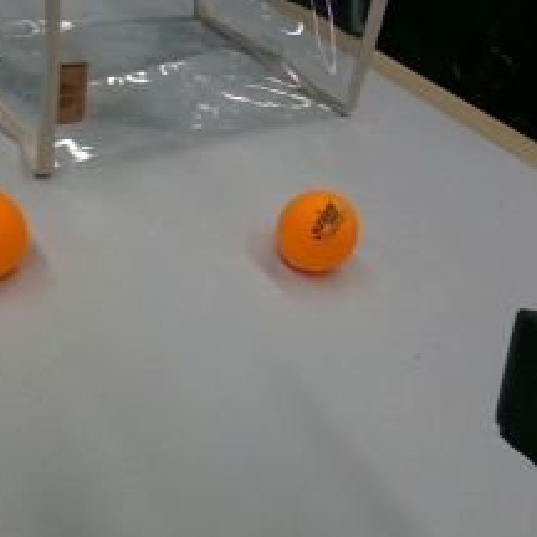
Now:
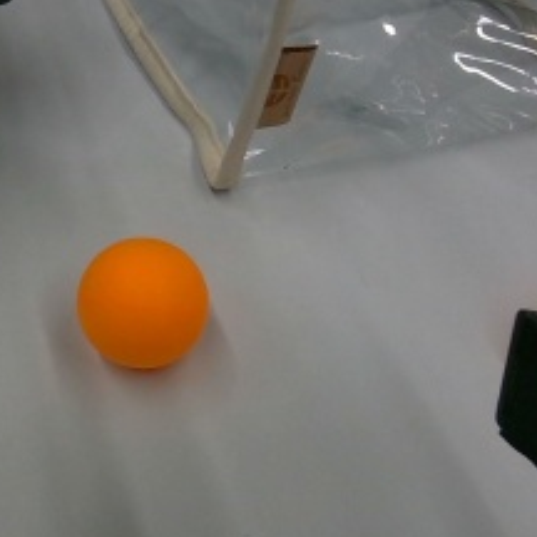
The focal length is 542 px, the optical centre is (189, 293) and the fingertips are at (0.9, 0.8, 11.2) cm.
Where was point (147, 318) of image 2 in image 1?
out of view
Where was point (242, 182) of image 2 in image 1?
[58, 169]
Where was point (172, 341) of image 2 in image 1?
[3, 258]
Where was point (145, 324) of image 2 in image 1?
out of view
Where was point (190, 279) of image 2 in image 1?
[12, 214]
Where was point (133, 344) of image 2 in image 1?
out of view
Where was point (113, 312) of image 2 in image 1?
out of view
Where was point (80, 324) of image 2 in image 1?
out of view
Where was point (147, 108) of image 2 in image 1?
out of view
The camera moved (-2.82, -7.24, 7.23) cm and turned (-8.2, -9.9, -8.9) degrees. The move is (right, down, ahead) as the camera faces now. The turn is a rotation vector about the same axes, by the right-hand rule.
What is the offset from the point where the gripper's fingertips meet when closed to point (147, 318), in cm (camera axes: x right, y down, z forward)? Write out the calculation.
Match in image 1: out of view, so can't triangulate
Depth ≈ 15.2 cm
Right of the camera = (x − centre x) × depth ÷ focal length = (147 − 189) × 15.2 ÷ 542 = -1.2 cm
Down from the camera = (y − centre y) × depth ÷ focal length = (318 − 293) × 15.2 ÷ 542 = 0.7 cm
Offset = (right, down, depth) − fingertips = (-1.2, 0.7, 15.2) − (0.9, 0.8, 11.2) = (-2.1, -0.1, 4.0) cm
Is that point where the fingertips would close? no
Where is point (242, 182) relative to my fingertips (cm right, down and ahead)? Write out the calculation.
Match in image 1: (58, 169)
Lens distortion: small
Without the rotation = (58, 169) rotated by (8.2, 9.9, 8.9) degrees = (177, 76)
Shift in y = 76 − 182 = -106 px
Pixels from centre = 76 − 293 = -217 px
Depth = (focal length × move down − pixels from centre × move ahead) ÷ shift = (542 × (-7.24) − (-217) × 7.23) ÷ (-106) = (-3924.08 − (-1568.91)) ÷ (-106) = -2355.17 ÷ (-106) = 22.2 cm
Right of the camera = (x − centre x) × depth ÷ focal length = (242 − 189) × 22.2 ÷ 542 = 2.2 cm
Down from the camera = (y − centre y) × depth ÷ focal length = (182 − 293) × 22.2 ÷ 542 = -4.5 cm
Offset = (right, down, depth) − fingertips = (2.2, -4.5, 22.2) − (0.9, 0.8, 11.2) = (1.3, -5.3, 11.0) cm
Is that point where the fingertips would close? no
